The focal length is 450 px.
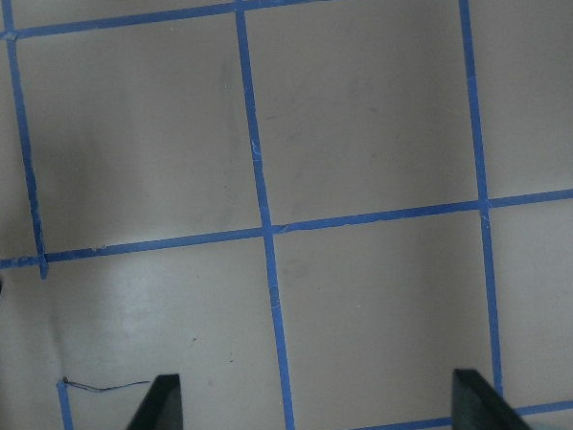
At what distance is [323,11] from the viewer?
47.4cm

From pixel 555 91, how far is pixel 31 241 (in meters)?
0.589

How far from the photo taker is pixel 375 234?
0.487 m

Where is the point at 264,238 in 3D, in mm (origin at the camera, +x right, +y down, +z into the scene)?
(-24, 26, 485)

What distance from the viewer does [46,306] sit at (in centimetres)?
48.3

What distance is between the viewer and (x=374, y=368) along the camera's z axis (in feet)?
1.623

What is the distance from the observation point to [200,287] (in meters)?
0.486

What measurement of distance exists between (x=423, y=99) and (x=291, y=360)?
12.54 inches

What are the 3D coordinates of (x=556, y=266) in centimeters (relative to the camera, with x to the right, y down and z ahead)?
(29.8, 5.7, 49.4)

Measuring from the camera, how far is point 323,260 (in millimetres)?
487

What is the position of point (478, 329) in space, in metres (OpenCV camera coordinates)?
(0.213, 0.128, 0.496)

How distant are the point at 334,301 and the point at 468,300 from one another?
14.7 cm

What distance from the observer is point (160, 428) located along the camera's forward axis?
0.120 metres

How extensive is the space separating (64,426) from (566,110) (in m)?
0.652

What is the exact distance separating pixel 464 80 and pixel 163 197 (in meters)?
0.346

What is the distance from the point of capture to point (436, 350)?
495 mm

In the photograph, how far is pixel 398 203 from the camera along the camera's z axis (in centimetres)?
48.6

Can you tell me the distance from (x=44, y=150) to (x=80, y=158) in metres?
0.039
